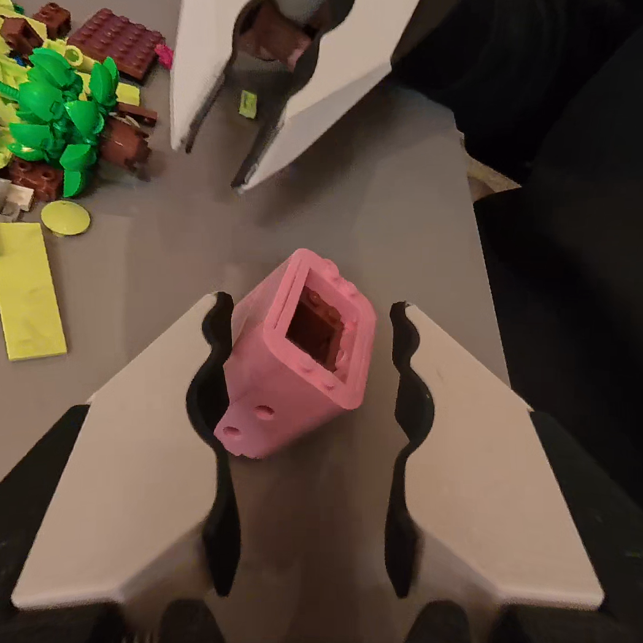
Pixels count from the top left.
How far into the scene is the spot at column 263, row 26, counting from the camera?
21.4 cm
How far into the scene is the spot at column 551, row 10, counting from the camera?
34.7 cm
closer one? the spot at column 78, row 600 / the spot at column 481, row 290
the spot at column 78, row 600
